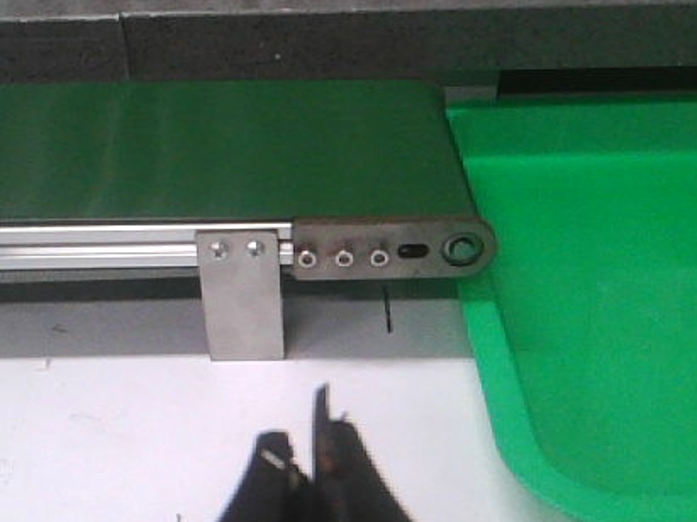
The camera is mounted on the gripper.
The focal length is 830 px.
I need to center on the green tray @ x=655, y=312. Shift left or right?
Right
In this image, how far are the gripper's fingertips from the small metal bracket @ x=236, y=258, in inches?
8.9 in
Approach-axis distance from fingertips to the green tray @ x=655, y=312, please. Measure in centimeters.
25.8 cm
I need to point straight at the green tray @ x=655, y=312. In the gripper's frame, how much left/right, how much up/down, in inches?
6.4 in to the right and 3.4 in down
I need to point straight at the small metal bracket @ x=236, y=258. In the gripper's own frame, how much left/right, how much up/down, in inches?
1.1 in to the left and 1.8 in down
